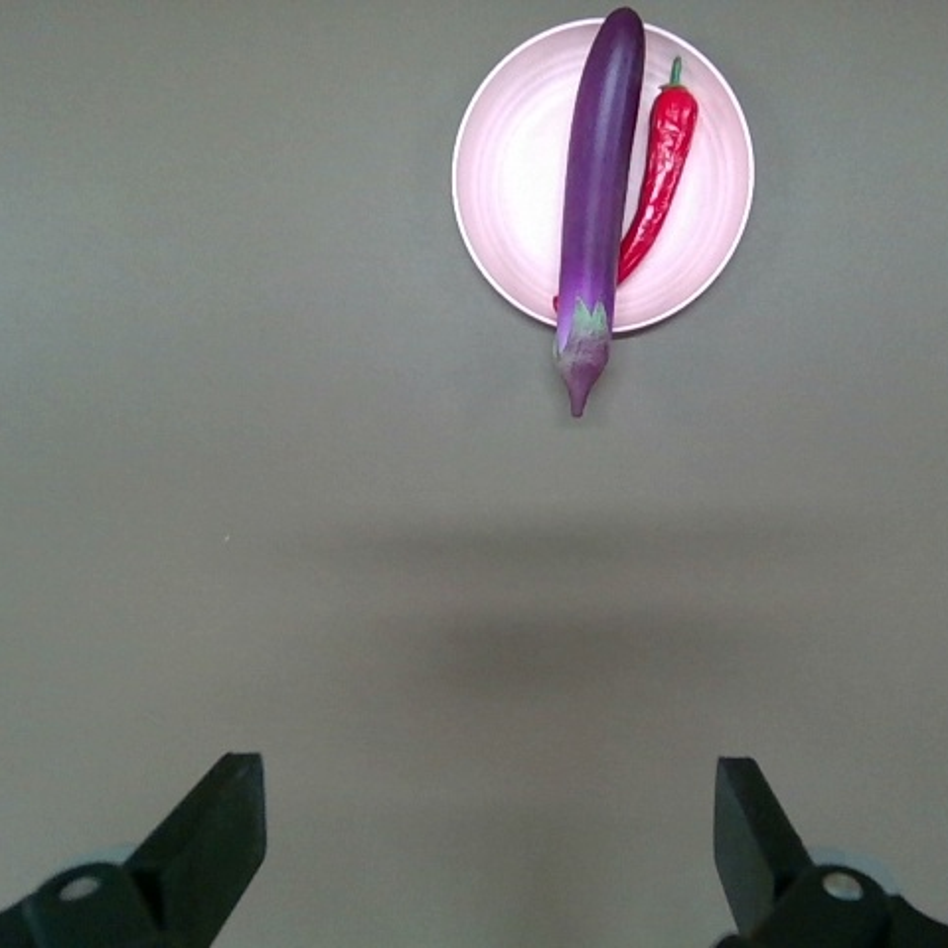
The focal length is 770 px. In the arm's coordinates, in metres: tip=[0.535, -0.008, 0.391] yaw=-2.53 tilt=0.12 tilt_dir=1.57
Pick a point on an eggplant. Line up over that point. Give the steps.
Eggplant: at (595, 178)
Where the gripper would land: (564, 467)
Error right in the picture ≈ 0.023 m
Error up in the picture ≈ 0.186 m
Picture right, in the arm's axes = (cos(yaw), sin(yaw)) = (cos(-2.53), sin(-2.53)) = (-0.819, -0.574)
Picture up, in the arm's axes = (-sin(yaw), cos(yaw)) = (0.574, -0.819)
Move = error right × picture right + error up × picture up = 0.023 × (-0.819, -0.574) + 0.186 × (0.574, -0.819) = (0.088, -0.166) m
New position = tip + move = (0.535, -0.008) + (0.088, -0.166) = (0.623, -0.174) m
Length of the move = √(0.088² + (-0.166)²) = 0.188 m
Lined up to begin with (within 0.02 m)? 0.188 ≥ 0.02, so no
